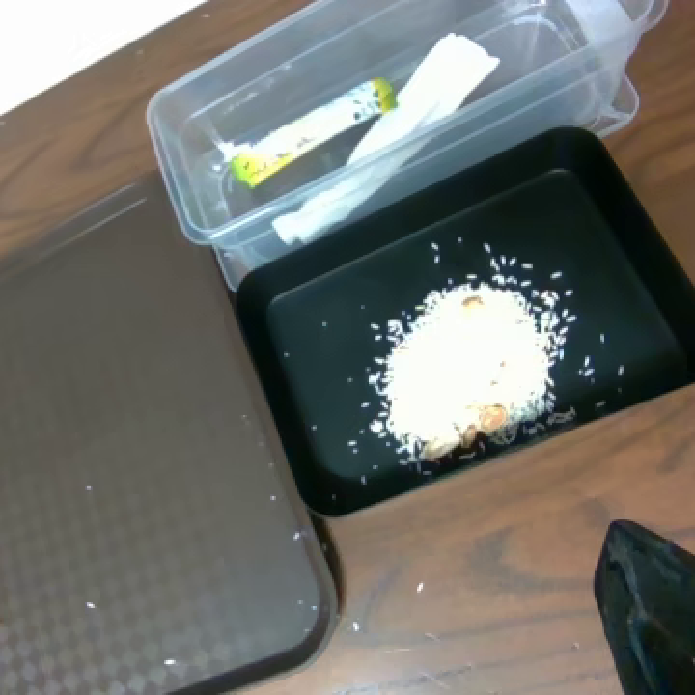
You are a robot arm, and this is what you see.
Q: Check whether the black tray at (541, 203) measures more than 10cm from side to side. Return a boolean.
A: True
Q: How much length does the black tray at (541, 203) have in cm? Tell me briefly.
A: around 28.0cm
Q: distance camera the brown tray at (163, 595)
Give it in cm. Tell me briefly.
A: 46.1cm or so.
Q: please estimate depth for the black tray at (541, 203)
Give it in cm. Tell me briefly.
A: Roughly 44.5cm.
